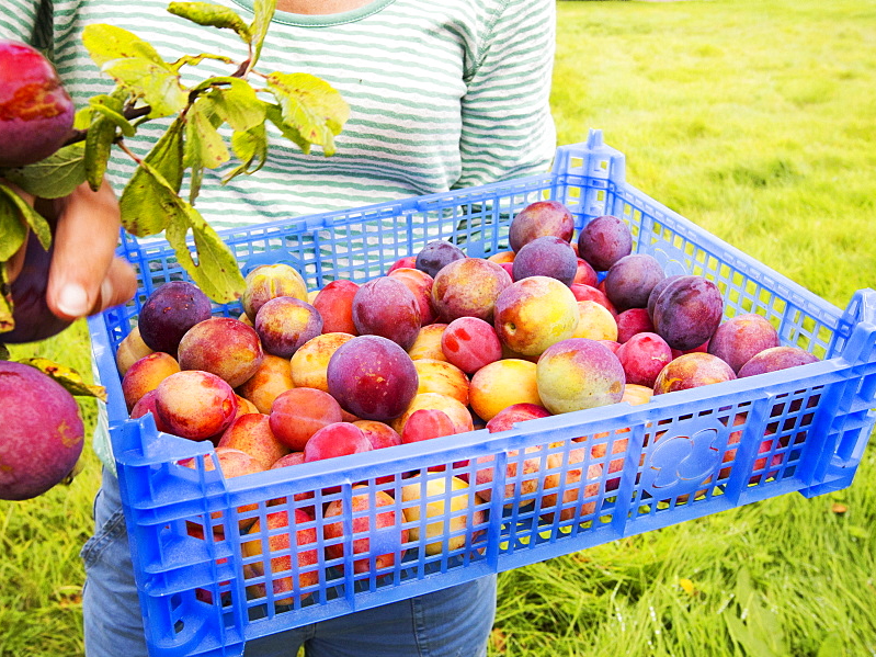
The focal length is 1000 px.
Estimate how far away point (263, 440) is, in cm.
53.8
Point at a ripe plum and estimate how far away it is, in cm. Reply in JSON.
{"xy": [7, 430], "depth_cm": 33.9}
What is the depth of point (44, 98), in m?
0.326
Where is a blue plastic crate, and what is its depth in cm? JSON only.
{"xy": [518, 467], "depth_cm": 46.5}
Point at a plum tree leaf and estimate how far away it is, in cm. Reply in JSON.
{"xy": [206, 241], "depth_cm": 39.4}
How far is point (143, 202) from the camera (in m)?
0.377
